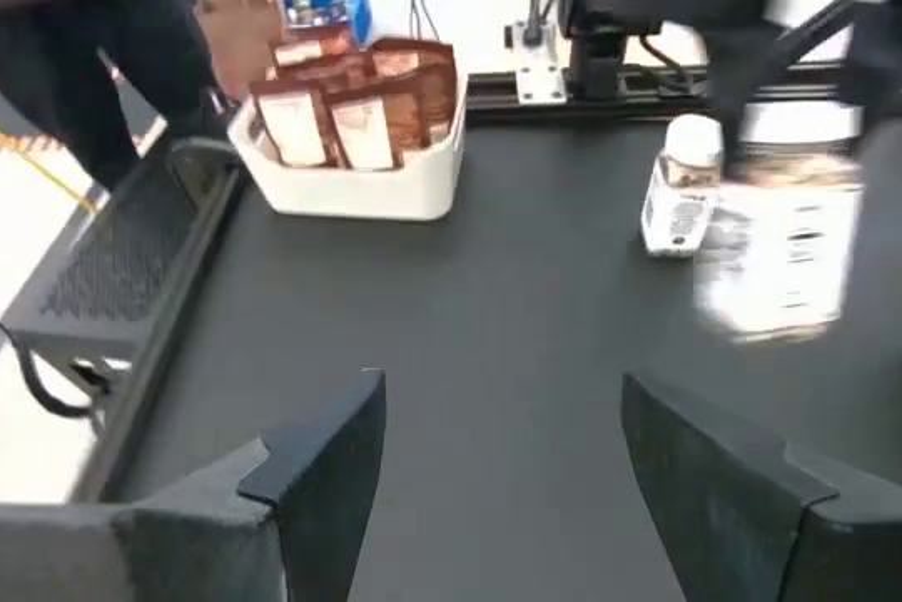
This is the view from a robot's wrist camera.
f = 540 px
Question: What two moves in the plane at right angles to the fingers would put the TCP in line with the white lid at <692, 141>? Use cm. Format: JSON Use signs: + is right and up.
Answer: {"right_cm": 15.5, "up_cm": 3.6}

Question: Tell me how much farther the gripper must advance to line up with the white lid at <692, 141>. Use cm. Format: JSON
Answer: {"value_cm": 30.1}

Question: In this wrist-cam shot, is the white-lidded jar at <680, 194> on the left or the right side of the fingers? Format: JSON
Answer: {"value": "right"}

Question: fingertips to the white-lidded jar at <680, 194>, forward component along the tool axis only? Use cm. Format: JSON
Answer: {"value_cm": 30.5}

